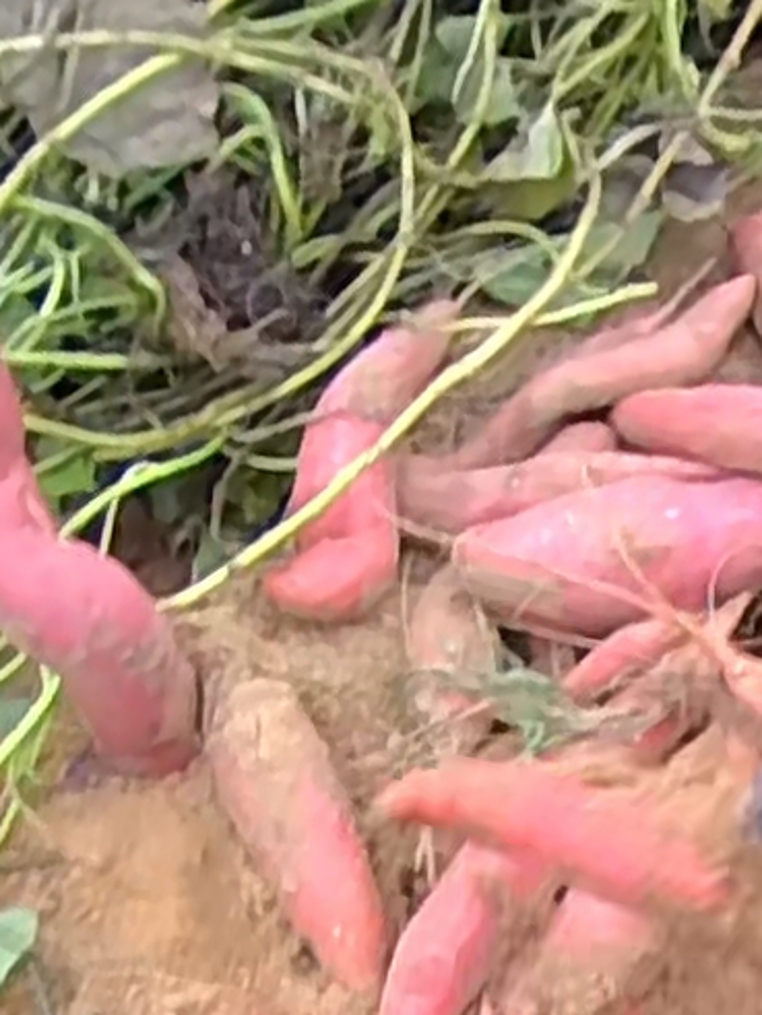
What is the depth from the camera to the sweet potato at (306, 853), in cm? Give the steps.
Edges: (225, 694), (381, 976)
Physical size parallel to the image plane ≈ 13.4 cm
Size in the image = sqrt((381 - 225)^2 + (976 - 694)^2) = 322 px
Focal length ≈ 1430 px
Depth = focal length * physical size / size in the image = 1430 * 13.4 / 322 = 59.5 cm
